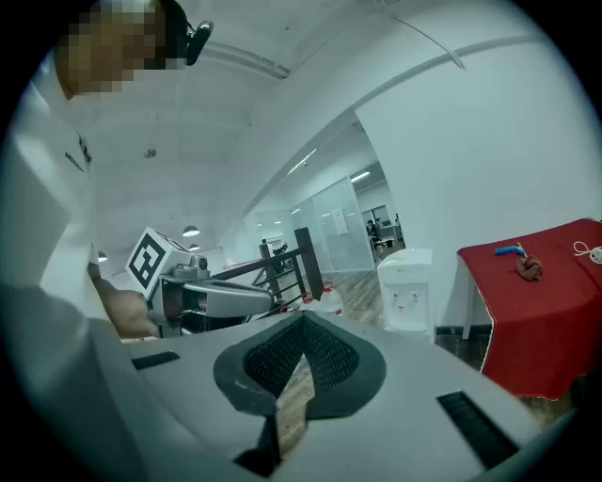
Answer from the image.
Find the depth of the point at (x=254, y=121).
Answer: 80in
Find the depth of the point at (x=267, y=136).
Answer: 73in
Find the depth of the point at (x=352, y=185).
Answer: 123in
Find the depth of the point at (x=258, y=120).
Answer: 77in
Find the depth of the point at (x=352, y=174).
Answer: 118in
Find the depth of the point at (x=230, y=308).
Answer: 5in
